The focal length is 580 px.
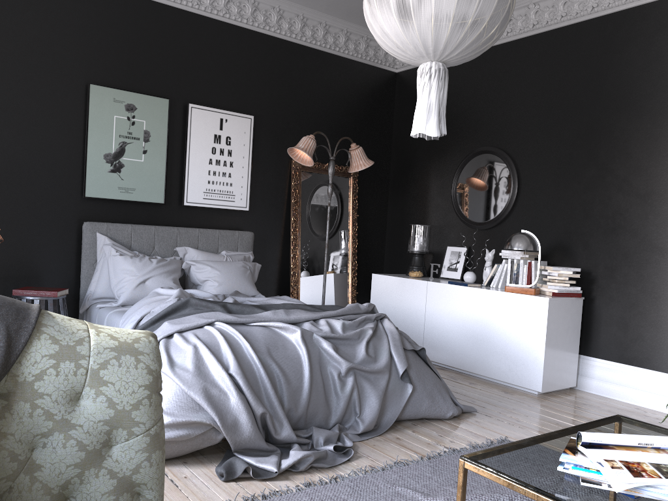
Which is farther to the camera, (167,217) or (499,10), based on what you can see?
(167,217)

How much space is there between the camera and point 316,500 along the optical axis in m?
2.85

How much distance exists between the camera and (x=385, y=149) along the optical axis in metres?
7.67

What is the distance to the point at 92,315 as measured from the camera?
5089mm

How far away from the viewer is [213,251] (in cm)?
613

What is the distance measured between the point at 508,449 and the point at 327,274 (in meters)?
5.03

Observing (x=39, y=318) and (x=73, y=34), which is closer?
(x=39, y=318)

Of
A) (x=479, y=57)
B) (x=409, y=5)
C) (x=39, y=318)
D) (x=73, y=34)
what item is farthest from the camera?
(x=479, y=57)

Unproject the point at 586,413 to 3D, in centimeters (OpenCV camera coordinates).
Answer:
(204, 123, 468)

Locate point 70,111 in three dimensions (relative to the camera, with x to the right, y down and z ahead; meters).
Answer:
(-2.45, -1.40, 5.36)

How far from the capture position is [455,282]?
19.5 ft

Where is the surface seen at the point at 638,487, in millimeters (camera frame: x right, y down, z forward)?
(908, 673, 1727)

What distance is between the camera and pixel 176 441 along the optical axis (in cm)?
317

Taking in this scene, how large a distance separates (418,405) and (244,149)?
11.7 ft

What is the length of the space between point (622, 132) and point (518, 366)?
7.60ft

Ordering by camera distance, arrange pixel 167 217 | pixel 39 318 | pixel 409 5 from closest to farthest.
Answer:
pixel 39 318, pixel 409 5, pixel 167 217

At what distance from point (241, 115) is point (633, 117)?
12.7 ft

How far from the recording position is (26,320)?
1.67 meters

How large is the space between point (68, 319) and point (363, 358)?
2.46 meters

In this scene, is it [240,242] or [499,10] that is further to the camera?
[240,242]

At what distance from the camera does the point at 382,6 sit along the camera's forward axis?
9.29 ft

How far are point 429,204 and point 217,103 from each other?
2.79 metres

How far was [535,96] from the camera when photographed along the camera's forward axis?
5977 millimetres
